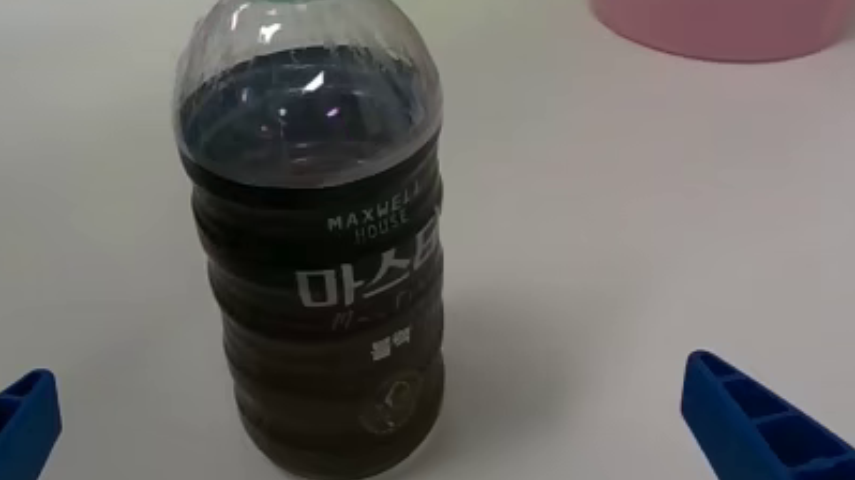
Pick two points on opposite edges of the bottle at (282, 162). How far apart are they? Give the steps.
Real span ~ 6.2 cm
Opposite edges: (183, 164), (436, 161)
Apparent span = sqrt((436 - 183)**2 + (164 - 161)**2) = 253 px
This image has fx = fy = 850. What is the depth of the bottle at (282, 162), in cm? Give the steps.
Distance from the camera = focal length * real span / apparent span = 850 * 6.2 / 253 = 20.8 cm
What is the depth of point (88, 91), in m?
0.471
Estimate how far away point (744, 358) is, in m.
0.293
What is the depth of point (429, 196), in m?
0.219
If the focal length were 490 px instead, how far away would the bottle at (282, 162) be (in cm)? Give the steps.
Distance from the camera = focal length * real span / apparent span = 490 * 6.2 / 253 = 12.0 cm
